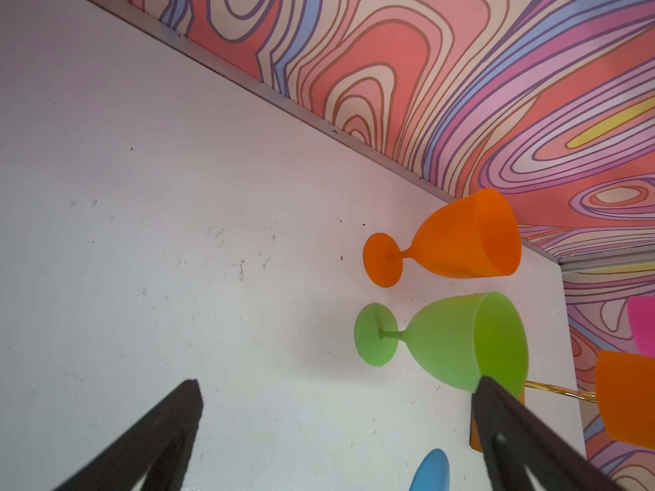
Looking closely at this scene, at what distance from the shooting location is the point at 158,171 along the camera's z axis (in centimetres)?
27.8

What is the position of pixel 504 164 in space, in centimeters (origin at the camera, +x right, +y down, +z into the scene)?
(30.6, -13.1, 46.4)

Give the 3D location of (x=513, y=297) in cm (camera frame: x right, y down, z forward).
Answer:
(39.0, 10.1, 56.5)

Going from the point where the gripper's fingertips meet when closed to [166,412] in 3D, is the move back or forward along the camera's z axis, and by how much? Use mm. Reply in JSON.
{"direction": "back", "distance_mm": 17}

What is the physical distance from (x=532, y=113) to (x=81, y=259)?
0.54 m

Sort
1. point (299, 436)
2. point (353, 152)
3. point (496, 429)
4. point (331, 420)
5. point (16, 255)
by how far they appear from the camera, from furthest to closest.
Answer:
point (353, 152), point (331, 420), point (299, 436), point (16, 255), point (496, 429)

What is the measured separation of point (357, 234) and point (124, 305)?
0.892ft

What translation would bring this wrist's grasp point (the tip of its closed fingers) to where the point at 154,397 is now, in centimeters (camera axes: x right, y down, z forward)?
(-15.0, 7.4, 14.7)

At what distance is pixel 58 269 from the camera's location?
8.96 inches

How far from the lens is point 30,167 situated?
0.23m

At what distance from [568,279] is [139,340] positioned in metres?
0.98

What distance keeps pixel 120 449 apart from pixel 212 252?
23.7 centimetres

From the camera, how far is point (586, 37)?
28.1 centimetres

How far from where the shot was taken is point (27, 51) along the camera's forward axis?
244mm

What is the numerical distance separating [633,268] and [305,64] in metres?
0.87

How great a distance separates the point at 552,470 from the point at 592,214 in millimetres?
710

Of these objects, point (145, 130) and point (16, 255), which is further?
point (145, 130)

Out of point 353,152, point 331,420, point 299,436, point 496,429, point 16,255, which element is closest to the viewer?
point 496,429

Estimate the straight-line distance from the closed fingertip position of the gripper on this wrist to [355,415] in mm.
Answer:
279

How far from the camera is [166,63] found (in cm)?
30.3

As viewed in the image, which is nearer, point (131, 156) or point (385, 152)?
point (131, 156)

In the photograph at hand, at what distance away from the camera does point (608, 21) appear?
26.6cm

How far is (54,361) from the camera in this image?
0.22 m

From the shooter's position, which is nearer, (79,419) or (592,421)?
(79,419)

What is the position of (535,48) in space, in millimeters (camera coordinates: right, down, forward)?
(232, -206, 297)

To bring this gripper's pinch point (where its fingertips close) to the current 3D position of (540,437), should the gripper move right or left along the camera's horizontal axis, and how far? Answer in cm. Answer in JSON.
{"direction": "right", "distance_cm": 5.2}

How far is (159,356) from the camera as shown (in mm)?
250
